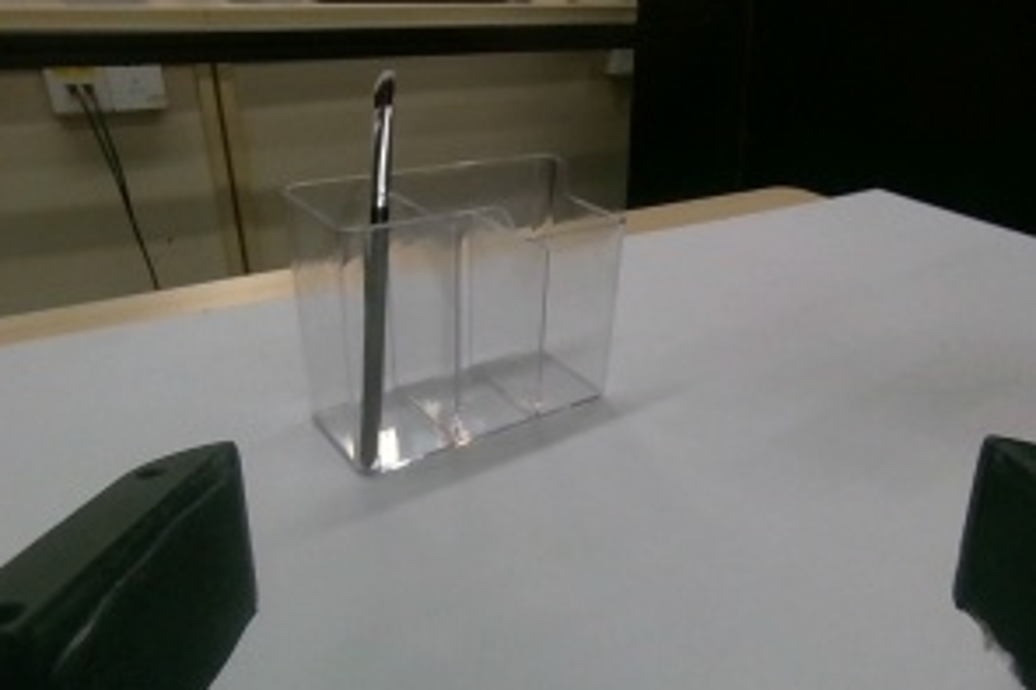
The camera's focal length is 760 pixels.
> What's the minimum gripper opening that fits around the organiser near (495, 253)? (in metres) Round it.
The width of the organiser near (495, 253) is 0.13 metres.
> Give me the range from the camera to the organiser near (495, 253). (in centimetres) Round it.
The organiser near (495, 253) sits 28 centimetres from the camera.
